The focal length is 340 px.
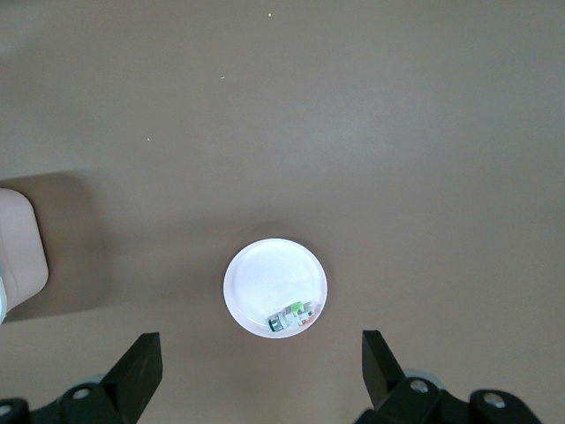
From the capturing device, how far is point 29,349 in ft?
2.113

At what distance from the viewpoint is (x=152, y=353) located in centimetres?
14.0

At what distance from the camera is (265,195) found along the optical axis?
602mm

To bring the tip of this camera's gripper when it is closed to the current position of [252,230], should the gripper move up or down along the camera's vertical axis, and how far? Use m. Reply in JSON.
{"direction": "up", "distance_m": 0.028}

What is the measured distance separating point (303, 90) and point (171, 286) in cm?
42.0

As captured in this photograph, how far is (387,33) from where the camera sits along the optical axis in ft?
1.852

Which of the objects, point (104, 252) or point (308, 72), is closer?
point (308, 72)

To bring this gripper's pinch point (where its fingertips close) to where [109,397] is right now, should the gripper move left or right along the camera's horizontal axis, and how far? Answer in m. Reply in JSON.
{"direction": "left", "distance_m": 0.044}

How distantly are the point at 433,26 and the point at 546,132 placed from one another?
26.7 cm

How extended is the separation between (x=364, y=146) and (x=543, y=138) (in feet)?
1.013

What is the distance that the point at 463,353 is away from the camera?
0.634 metres

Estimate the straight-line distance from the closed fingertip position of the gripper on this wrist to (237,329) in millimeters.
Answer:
501

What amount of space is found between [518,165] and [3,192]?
0.866 meters

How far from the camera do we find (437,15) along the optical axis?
56.0 cm

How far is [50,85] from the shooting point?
0.583 meters

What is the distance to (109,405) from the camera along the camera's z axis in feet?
0.322

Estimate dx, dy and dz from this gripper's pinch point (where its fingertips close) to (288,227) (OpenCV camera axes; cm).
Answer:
(1.7, -3.5, 44.5)

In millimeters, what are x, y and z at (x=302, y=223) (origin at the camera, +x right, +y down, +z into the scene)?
(31, 19, 607)

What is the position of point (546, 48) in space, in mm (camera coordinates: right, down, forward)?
(435, -275, 564)

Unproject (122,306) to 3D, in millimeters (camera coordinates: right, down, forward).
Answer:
(-302, 172, 631)

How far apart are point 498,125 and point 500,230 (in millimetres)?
182

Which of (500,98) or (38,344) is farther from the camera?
(38,344)

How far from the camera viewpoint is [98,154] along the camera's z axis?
0.597 meters

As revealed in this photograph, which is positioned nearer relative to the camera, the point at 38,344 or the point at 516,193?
the point at 516,193

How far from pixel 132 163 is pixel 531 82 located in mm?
698
